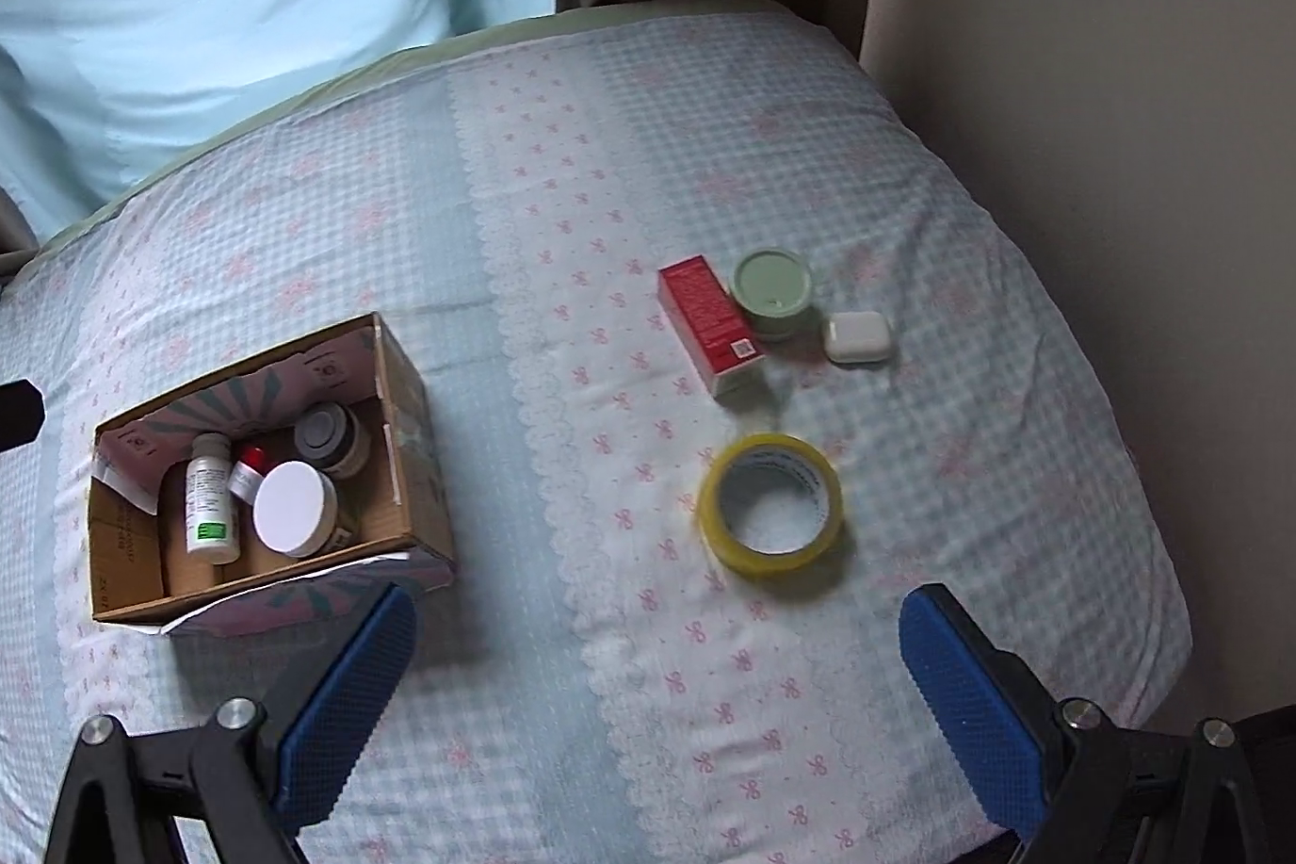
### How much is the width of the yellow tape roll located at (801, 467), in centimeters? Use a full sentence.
In reality, the yellow tape roll located at (801, 467) is 10.1cm wide.

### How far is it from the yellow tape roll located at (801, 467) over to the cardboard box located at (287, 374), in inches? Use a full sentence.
The estimated distance from the cardboard box located at (287, 374) to the yellow tape roll located at (801, 467) is 15.3in.

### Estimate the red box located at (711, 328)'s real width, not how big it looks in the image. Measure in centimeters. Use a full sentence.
Measured across, the red box located at (711, 328) comes to 4.9cm.

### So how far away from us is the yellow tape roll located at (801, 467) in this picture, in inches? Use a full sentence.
The z-distance from the camera to the yellow tape roll located at (801, 467) is 15.9in.

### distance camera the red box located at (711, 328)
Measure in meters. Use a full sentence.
From the lens, the red box located at (711, 328) is about 0.427m away.

